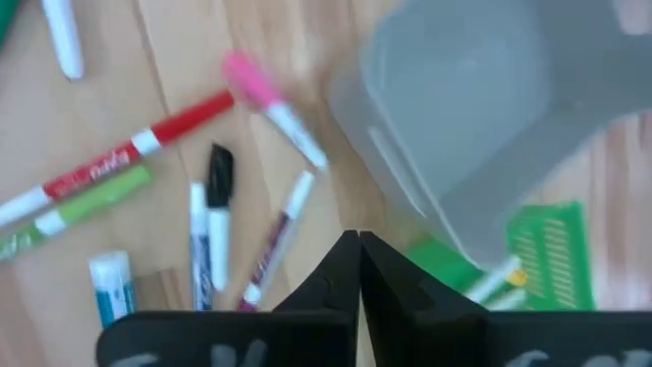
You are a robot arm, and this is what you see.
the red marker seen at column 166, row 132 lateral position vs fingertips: Left by 0.100 meters
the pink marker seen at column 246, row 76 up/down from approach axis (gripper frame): Up by 0.047 meters
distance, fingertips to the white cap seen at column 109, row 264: 0.152 meters
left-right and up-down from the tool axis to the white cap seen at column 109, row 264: Left by 0.131 meters, down by 0.049 meters
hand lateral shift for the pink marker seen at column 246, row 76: Left by 0.059 meters
